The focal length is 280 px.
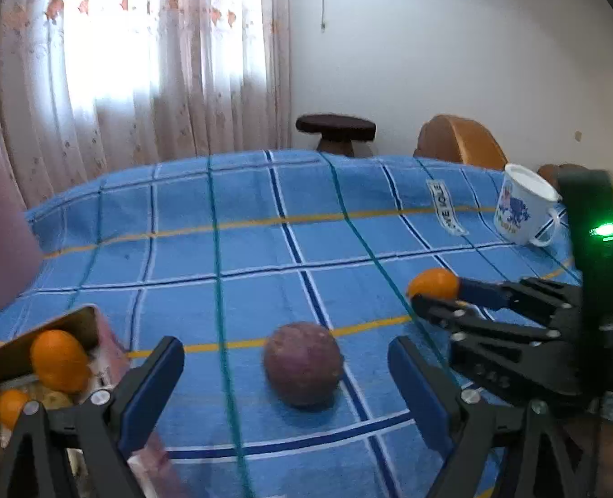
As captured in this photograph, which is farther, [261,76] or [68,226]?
[261,76]

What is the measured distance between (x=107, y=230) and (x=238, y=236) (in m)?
0.175

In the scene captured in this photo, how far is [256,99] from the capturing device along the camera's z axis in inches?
70.56

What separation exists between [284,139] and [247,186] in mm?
2149

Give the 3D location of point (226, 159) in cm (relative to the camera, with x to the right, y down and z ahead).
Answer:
(-10.4, -12.0, 34.2)

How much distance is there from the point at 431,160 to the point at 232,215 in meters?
0.317

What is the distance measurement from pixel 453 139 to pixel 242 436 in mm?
1437

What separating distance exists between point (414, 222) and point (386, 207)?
42mm

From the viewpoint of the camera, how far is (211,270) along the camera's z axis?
0.254 metres

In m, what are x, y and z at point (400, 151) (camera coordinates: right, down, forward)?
(0.850, -0.876, 2.278)

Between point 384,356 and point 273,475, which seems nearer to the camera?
point 273,475

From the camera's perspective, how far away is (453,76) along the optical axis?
5.751ft

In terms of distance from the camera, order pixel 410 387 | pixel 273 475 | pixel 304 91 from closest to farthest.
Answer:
pixel 410 387, pixel 273 475, pixel 304 91

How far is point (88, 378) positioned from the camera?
0.454 ft

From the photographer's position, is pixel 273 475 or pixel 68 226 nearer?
pixel 273 475

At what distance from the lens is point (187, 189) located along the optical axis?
1.027 feet

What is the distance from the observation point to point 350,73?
79.87 inches

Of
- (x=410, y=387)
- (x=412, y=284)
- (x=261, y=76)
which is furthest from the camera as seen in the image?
(x=261, y=76)

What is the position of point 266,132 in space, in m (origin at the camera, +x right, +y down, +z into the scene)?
(-0.297, -0.908, 2.001)

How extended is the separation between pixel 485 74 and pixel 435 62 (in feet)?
1.516

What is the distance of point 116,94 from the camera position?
0.789 meters

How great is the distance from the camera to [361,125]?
189.7 cm

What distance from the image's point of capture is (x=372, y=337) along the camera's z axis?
20.2 cm
